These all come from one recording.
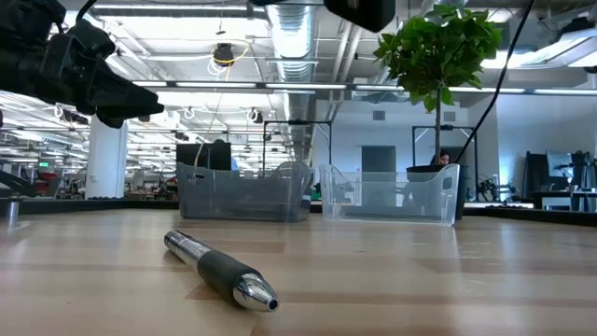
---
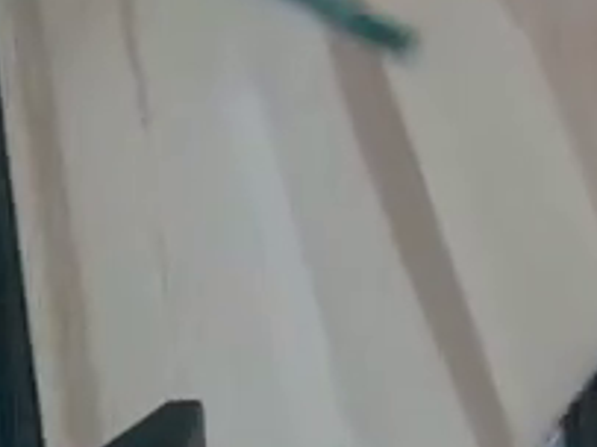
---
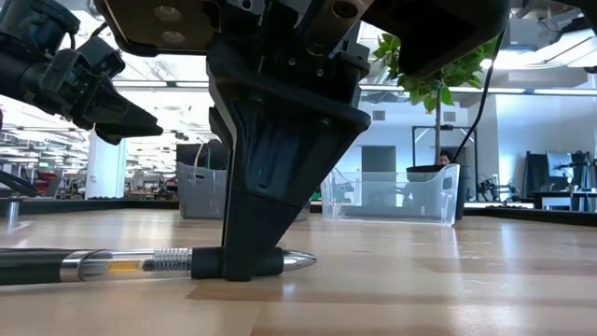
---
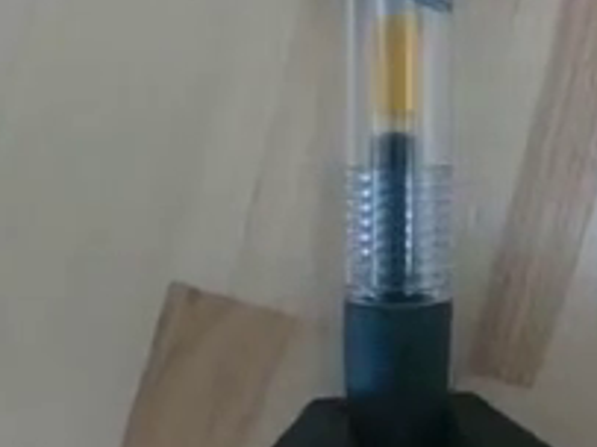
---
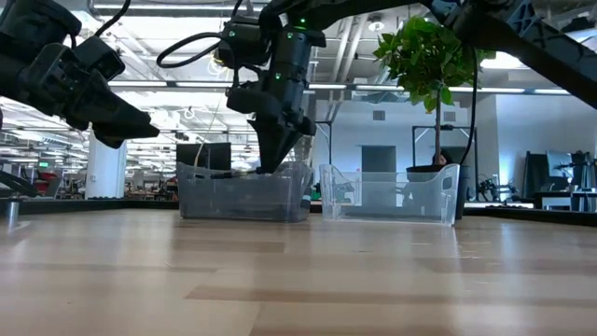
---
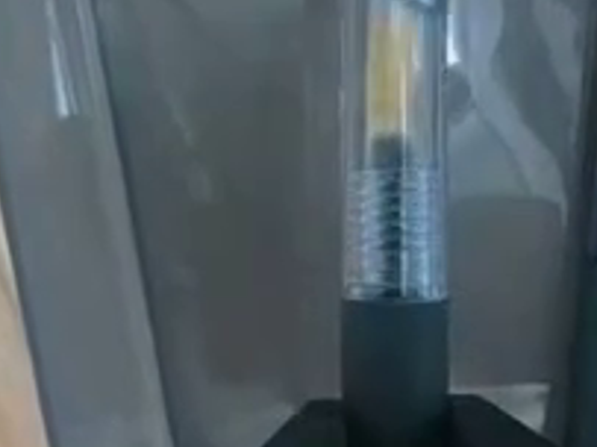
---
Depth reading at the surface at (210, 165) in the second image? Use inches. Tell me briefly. About 12.8 inches.
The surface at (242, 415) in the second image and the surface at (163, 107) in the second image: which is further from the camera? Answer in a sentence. The surface at (163, 107) in the second image lies farther out.
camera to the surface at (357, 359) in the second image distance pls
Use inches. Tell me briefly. Around 11.0 inches.
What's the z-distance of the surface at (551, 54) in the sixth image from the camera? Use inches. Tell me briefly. Somewhere near 6.9 inches.
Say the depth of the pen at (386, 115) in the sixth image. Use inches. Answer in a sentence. It's 3.9 inches away.
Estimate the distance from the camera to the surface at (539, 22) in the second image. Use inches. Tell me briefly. Close to 11.9 inches.
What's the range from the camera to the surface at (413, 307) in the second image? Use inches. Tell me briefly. Estimated at 11.0 inches.
